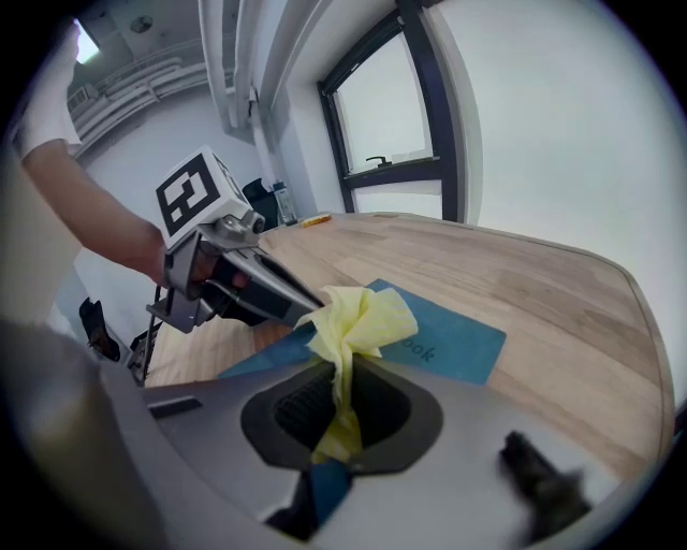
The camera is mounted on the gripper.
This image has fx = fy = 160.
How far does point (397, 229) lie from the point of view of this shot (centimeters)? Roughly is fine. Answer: Roughly 40 centimeters
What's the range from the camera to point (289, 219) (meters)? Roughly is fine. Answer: Roughly 0.87 meters
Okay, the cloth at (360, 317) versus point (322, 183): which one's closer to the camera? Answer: The cloth at (360, 317)
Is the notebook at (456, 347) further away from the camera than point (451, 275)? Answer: No
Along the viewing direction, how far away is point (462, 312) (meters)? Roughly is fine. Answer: Roughly 0.14 meters
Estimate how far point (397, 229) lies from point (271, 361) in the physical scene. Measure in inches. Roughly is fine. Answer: Roughly 15 inches
